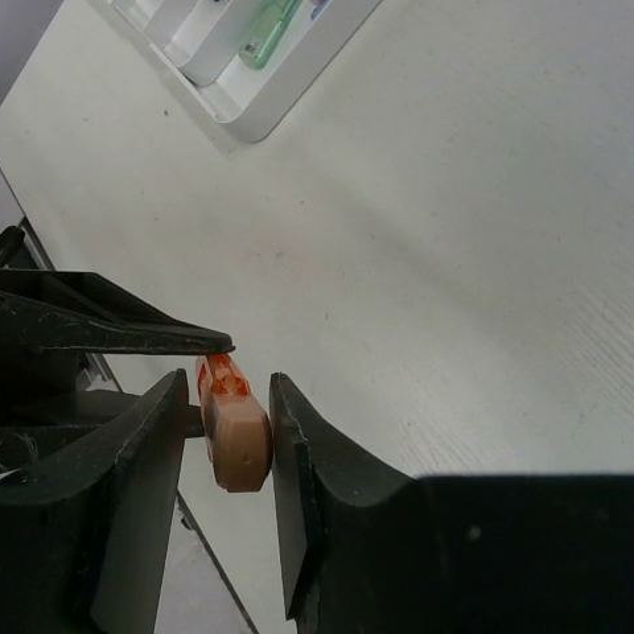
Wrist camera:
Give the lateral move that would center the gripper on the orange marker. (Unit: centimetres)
Right: 0.3 cm.
